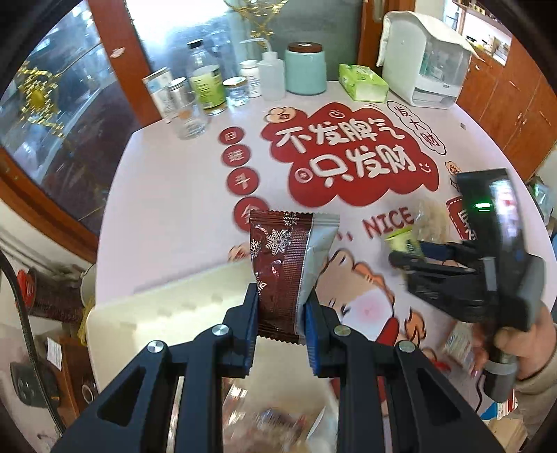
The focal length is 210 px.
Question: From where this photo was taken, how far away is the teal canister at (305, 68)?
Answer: Estimated at 385 mm.

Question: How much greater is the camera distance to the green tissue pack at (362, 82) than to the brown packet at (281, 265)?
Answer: It's 285 mm deeper.

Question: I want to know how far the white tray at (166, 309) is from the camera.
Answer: Estimated at 224 mm.

